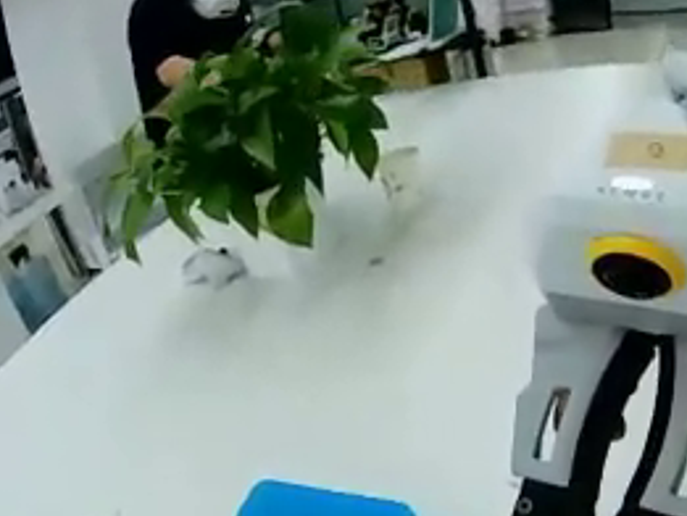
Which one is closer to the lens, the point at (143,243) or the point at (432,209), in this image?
point at (432,209)

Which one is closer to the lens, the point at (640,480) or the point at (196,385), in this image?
point at (640,480)

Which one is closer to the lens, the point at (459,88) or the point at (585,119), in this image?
point at (585,119)

